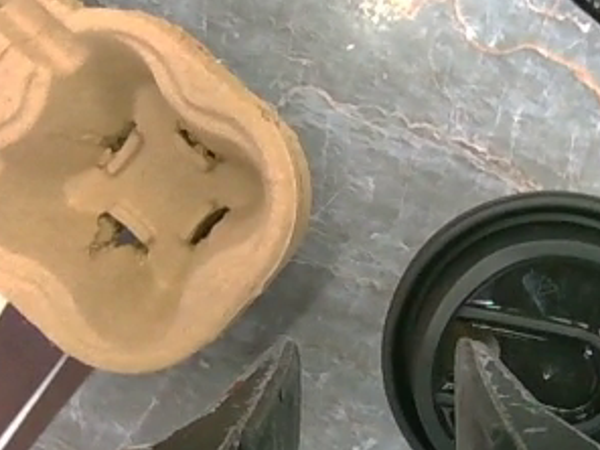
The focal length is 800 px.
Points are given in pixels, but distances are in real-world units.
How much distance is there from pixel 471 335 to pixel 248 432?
0.11 m

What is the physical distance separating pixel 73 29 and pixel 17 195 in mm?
65

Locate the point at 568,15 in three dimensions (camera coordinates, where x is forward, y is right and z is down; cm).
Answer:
(27.6, 9.5, -7.4)

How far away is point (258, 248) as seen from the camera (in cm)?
25.1

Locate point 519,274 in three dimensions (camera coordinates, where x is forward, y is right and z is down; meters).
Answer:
(0.191, 0.054, 0.012)

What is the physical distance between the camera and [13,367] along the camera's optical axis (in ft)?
1.14

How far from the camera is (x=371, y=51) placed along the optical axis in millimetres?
295

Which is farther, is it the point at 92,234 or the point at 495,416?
the point at 92,234

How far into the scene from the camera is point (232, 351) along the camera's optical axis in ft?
1.06

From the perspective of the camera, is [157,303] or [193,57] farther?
[157,303]

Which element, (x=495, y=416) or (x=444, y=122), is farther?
(x=444, y=122)

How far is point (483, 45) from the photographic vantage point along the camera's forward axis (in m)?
0.28

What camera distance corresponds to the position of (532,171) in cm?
28.6

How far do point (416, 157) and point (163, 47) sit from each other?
10.0 centimetres

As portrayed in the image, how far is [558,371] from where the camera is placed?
0.19m

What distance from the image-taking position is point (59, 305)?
0.27 meters

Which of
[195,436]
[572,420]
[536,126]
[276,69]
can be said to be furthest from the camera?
[276,69]

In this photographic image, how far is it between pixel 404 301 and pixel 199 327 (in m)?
0.08

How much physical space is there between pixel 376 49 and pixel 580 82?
0.247 ft

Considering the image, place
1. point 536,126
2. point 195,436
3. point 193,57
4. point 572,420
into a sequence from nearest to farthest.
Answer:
point 195,436, point 572,420, point 193,57, point 536,126

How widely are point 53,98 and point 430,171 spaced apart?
0.13m

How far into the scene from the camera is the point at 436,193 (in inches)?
11.63

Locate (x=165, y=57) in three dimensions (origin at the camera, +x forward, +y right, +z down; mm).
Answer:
(250, -40, -51)
